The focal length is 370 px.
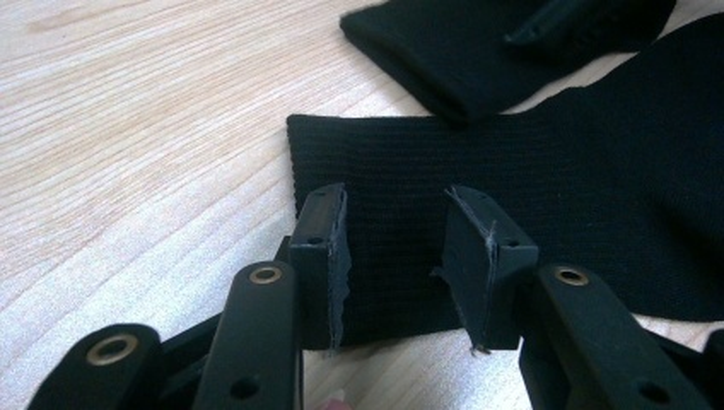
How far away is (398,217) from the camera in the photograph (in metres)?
0.103

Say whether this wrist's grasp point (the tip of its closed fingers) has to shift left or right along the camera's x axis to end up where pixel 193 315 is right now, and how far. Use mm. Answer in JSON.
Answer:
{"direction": "left", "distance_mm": 57}

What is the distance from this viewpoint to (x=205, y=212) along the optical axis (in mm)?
115

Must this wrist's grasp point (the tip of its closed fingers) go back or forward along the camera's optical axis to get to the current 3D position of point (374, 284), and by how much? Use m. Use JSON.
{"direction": "back", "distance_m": 0.019}

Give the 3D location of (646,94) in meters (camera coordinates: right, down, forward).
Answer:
(0.118, -0.045, 0.151)

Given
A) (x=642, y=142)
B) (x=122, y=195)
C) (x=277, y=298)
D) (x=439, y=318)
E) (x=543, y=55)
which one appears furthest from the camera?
(x=543, y=55)

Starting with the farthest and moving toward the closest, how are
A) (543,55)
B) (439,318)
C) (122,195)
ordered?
(543,55)
(122,195)
(439,318)

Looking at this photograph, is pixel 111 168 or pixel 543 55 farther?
pixel 543 55

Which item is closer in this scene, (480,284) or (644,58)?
(480,284)

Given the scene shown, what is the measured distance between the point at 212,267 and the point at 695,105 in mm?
193

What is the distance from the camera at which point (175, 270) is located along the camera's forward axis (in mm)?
106

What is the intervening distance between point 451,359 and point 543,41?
0.435 feet

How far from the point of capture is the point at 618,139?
0.438 feet

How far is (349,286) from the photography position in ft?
0.306

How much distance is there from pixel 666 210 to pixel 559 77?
69 millimetres

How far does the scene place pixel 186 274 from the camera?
106mm

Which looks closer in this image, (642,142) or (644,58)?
(642,142)

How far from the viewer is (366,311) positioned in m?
0.091

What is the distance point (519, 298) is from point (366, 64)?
0.112 meters

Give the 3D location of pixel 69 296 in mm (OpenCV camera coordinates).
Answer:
(-79, 25, 100)

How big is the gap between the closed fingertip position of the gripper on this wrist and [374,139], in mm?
28

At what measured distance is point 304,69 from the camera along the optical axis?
0.474 ft

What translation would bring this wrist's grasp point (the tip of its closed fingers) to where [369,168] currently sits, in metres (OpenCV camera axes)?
(-0.008, -0.017, -0.002)

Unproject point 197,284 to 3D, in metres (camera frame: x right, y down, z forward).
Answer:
(-0.047, 0.023, 0.105)

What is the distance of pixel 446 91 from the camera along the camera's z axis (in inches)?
5.25

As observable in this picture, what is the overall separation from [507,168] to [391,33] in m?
0.075

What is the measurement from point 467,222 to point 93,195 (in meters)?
0.111
